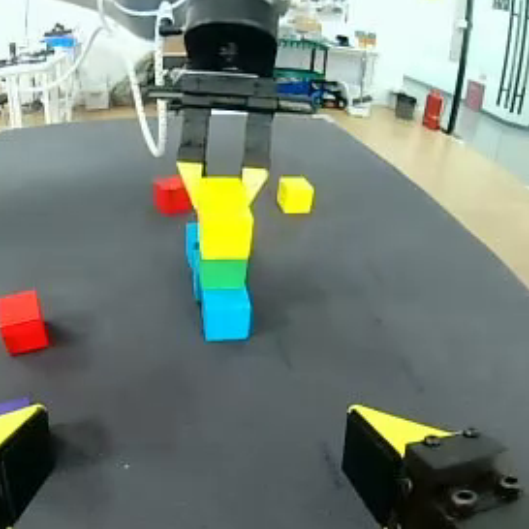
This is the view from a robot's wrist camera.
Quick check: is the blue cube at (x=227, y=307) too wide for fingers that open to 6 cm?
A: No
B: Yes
A
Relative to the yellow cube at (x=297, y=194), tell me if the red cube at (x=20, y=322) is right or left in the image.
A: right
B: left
B
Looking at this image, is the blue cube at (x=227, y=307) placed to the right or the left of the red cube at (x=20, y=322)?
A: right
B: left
A
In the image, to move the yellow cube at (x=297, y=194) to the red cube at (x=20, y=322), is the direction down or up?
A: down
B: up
A
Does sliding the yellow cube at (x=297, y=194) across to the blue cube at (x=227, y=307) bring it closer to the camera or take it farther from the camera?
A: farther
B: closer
B
